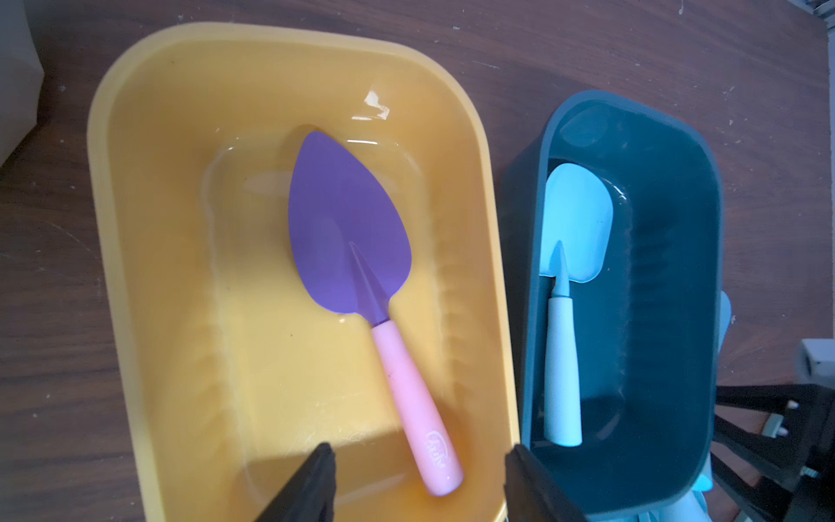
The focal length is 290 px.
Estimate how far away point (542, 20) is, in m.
0.253
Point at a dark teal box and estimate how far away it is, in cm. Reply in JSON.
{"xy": [713, 225], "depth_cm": 21.4}
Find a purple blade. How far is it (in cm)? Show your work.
Position in the image: (347, 225)
Endpoints: (291, 247), (396, 209)
Apparent span = sqrt((396 - 291)**2 + (247 - 209)**2) = 112 px
Physical span ~ 6.8 cm
Distance = focal length * physical span / apparent span = 290 * 6.8 / 112 = 17.6 cm
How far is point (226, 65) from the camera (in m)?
0.132
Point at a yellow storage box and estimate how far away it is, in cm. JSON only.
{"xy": [103, 180], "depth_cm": 10.4}
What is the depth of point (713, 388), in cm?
20.7
